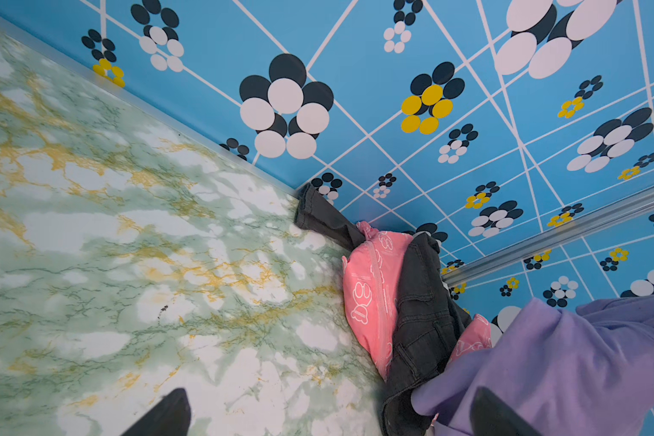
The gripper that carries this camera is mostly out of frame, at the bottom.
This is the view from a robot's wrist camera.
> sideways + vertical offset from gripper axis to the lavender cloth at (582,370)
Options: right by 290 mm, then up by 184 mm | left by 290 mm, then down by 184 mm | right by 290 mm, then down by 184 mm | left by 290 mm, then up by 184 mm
right by 290 mm, then down by 184 mm
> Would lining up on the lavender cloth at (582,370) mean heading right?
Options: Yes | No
Yes
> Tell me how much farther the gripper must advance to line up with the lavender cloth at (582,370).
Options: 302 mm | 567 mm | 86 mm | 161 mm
161 mm
